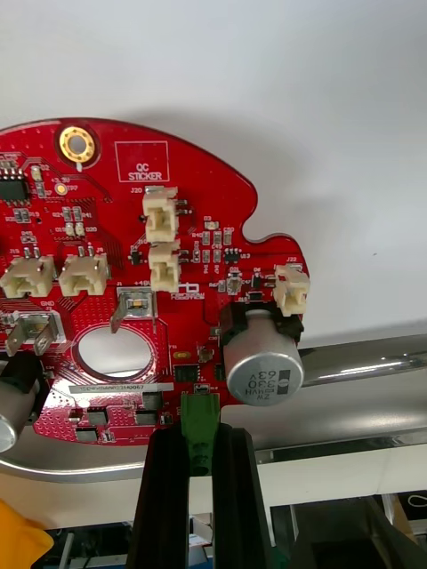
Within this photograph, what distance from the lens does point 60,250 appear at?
85mm

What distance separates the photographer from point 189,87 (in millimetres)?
82

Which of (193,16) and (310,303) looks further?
(310,303)

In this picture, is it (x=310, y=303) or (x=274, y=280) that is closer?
(x=274, y=280)

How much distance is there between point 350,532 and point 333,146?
0.524 m

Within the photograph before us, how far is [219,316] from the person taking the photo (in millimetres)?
95

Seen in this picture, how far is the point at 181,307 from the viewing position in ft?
0.311

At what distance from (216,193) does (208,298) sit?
0.093ft

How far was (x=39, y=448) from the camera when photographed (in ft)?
0.431

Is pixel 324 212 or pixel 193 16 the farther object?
pixel 324 212

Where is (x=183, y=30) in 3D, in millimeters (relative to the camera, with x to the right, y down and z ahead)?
(-5, -53, 75)

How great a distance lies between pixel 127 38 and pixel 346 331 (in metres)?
0.117

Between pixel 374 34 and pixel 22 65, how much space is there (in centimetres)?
7.9

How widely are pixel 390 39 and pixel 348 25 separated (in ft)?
0.034

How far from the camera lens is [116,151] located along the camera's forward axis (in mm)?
75

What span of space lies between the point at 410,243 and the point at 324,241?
0.028m

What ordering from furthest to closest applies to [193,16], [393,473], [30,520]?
[30,520] → [393,473] → [193,16]

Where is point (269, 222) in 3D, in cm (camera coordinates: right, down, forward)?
(1.9, -1.6, 10.4)

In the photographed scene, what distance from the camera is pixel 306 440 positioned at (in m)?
0.126

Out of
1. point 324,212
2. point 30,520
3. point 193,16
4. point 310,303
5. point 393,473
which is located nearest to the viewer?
point 193,16

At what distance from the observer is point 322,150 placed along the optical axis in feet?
0.300

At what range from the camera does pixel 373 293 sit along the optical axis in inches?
4.80

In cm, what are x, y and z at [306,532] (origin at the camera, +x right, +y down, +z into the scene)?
(13.2, 33.5, 44.9)
